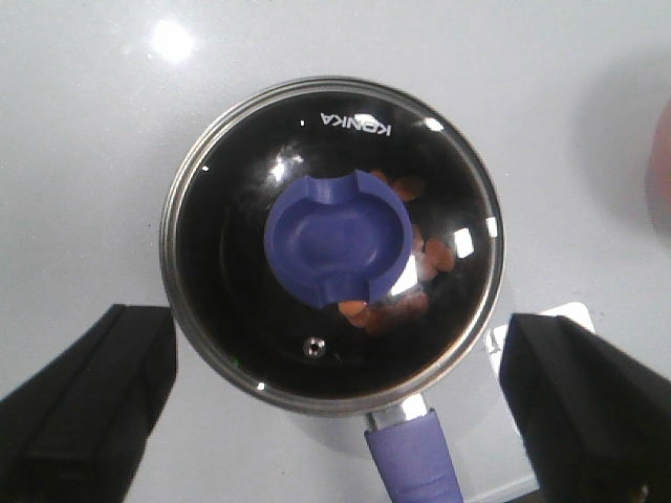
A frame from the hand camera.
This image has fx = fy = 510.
**Question:** Would you say the lid at column 330, row 241 lies more than 0.5 m from where the camera is?
**Answer:** no

**Question:** Order the spot at column 242, row 303 and the spot at column 168, row 21 by distance to the camera: which is closest?
**Answer:** The spot at column 242, row 303 is closest.

**Question:** Work out how far the spot at column 156, row 44 is from the camera's viewpoint. Use m.
**Answer:** 0.356 m or so.

**Question:** Depth to the spot at column 598, row 471, please. Use m.
**Answer:** Looks like 0.072 m.

**Question:** How far is the spot at column 646, row 165 from where the picture was taken? Use m.
**Answer:** That's 0.356 m.

**Question:** How far is the spot at column 328, row 236 from where the picture was taken? Use m.
**Answer:** Around 0.213 m.

**Question:** Where along the depth axis is the spot at column 526, row 38, counting from the camera? Use m.
**Answer:** Maybe 0.361 m.

**Question:** Now find how far the spot at column 526, row 38 is from the lid at column 330, row 241. Use m.
**Answer:** 0.243 m or so.

